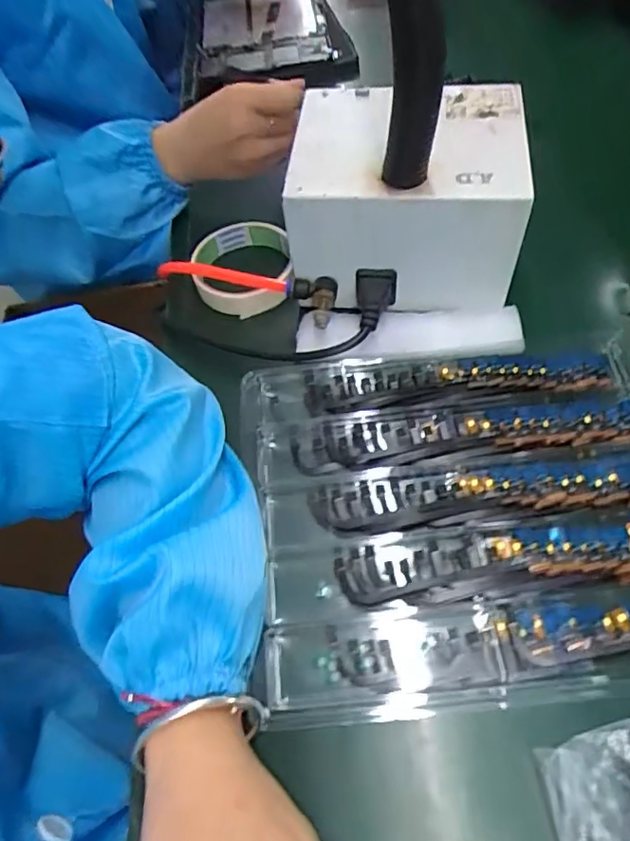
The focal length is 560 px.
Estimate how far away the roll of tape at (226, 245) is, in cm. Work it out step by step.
Endpoints: (190, 261), (290, 261)
Physical size ≈ 8.0 cm
Size in the image = 290 − 190 = 100 px
Distance = focal length × physical size ÷ size in the image = 560 × 8.0 ÷ 100 = 44.8 cm
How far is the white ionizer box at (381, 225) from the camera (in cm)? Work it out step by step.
Endpoints: (282, 198), (534, 198)
Physical size ≈ 18.3 cm
Size in the image = 534 − 282 = 252 px
Distance = focal length × physical size ÷ size in the image = 560 × 18.3 ÷ 252 = 40.7 cm
